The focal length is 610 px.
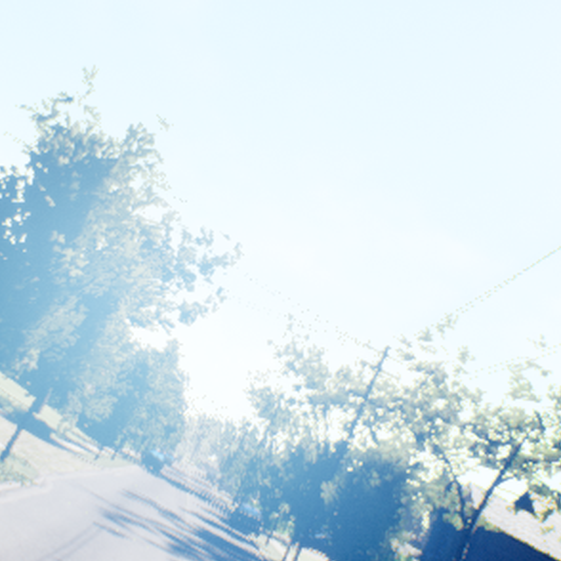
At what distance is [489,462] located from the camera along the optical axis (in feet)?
109

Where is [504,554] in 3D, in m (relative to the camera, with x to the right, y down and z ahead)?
(14.29, 17.83, 42.05)

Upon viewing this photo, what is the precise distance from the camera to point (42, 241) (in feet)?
35.4

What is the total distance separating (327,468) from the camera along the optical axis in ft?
107

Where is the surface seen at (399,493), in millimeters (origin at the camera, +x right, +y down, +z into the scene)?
(3697, 6838, 20341)

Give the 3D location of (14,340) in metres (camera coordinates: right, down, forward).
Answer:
(-4.72, 1.06, 10.30)

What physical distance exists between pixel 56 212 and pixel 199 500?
4044cm

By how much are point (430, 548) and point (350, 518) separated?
93.7ft

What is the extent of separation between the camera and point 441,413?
34.4 metres

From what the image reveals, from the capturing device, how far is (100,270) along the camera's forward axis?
12.2 m

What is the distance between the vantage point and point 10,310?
10.2 m

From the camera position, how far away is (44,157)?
10485 millimetres

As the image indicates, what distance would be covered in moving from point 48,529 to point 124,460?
33.6 meters

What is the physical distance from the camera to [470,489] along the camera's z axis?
1762 inches

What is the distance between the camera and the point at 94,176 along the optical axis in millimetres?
11659
